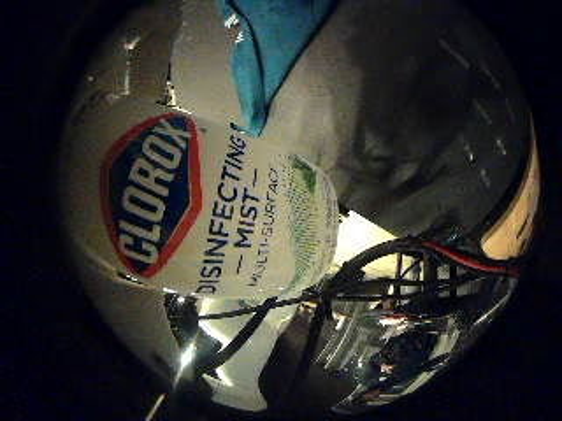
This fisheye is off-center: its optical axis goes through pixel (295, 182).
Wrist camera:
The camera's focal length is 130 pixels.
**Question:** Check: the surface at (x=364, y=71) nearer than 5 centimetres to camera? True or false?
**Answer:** false

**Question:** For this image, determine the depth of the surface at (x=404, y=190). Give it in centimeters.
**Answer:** 17.4 centimetres

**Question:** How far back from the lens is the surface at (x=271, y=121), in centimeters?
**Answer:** 24.1 centimetres

